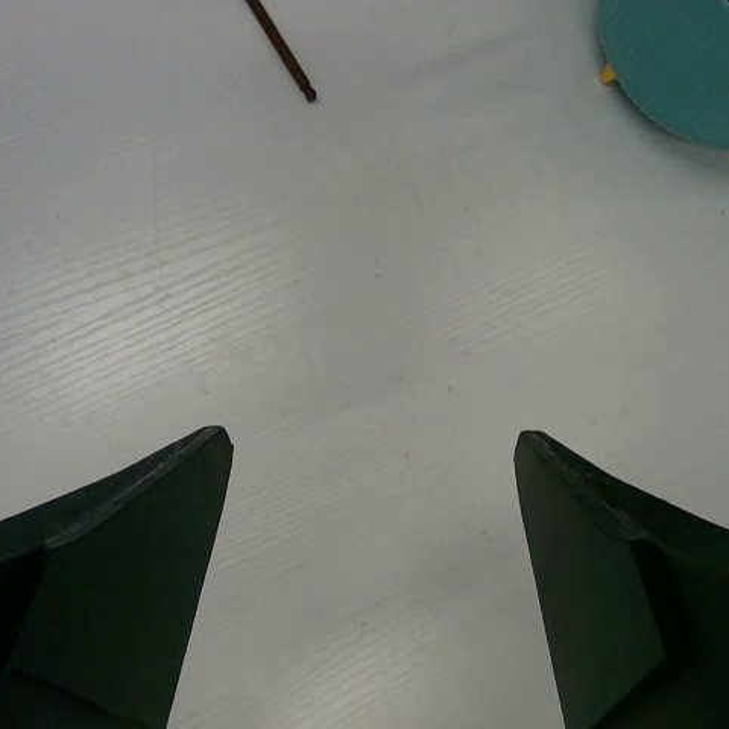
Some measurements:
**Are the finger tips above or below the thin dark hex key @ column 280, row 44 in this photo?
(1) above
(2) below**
(2) below

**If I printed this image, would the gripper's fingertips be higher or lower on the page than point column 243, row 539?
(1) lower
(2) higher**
(2) higher

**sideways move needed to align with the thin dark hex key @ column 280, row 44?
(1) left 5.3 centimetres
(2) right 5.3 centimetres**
(1) left 5.3 centimetres

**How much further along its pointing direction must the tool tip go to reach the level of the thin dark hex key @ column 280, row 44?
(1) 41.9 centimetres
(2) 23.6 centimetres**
(2) 23.6 centimetres

